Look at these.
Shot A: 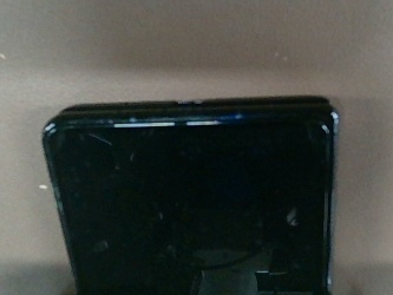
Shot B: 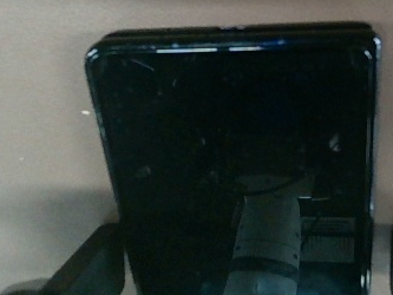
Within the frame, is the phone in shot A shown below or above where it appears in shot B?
below
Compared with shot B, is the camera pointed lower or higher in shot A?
higher
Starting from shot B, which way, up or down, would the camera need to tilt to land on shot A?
up
